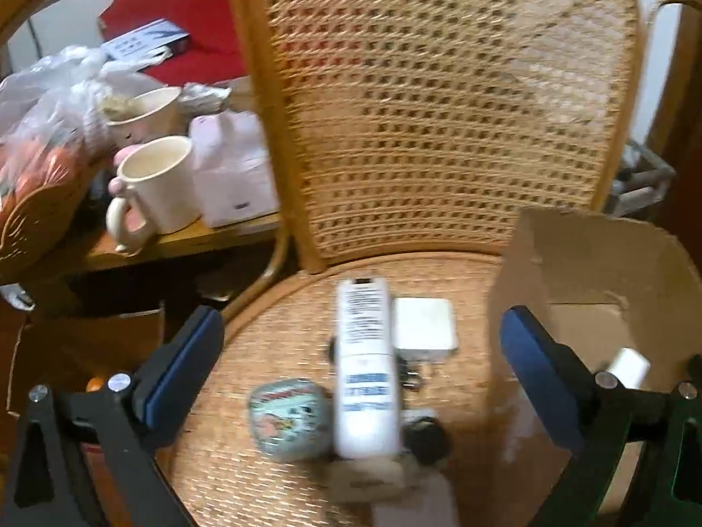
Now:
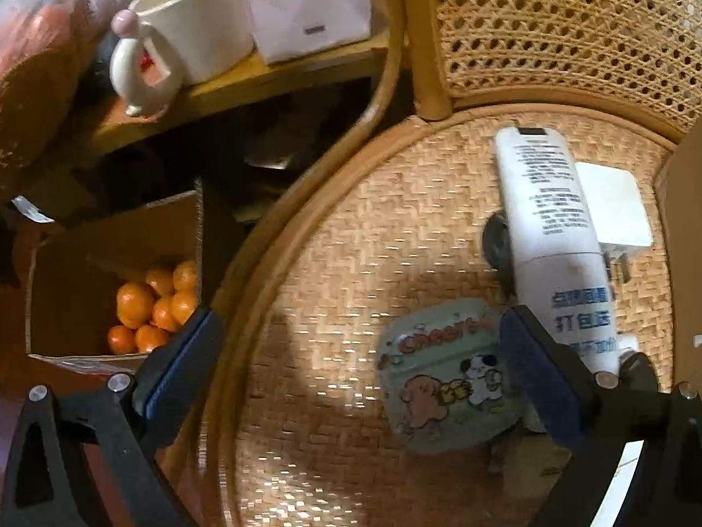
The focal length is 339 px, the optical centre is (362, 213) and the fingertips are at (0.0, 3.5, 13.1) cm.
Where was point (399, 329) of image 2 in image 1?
[260, 390]
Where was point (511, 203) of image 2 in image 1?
[337, 327]
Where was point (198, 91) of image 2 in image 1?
[164, 240]
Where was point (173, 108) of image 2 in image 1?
[145, 250]
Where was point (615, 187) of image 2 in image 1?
[430, 311]
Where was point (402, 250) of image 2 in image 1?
[279, 355]
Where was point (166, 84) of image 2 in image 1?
[143, 231]
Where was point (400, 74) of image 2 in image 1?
[289, 243]
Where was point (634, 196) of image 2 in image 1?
[445, 316]
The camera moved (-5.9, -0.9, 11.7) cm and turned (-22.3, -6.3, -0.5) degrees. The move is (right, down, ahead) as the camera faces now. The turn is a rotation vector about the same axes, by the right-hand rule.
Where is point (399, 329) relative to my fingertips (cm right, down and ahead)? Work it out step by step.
Same point in image 1: (260, 390)
Lens distortion: too large to triangulate
Depth ≈ 12.0 cm
Right of the camera ≈ 1.4 cm
Down from the camera ≈ 4.3 cm
Offset = (right, down, depth) − fingertips = (1.4, 4.3, 12.0) − (0.0, 3.5, 13.1) = (1.4, 0.8, -1.1) cm
Between the fingers? yes
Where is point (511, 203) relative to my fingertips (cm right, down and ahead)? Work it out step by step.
Same point in image 1: (337, 327)
Lens distortion: too large to triangulate
Depth ≈ 14.6 cm
Right of the camera ≈ 6.9 cm
Down from the camera ≈ -0.5 cm
Offset = (right, down, depth) − fingertips = (6.9, -0.5, 14.6) − (0.0, 3.5, 13.1) = (6.9, -4.0, 1.5) cm
Between the fingers? no
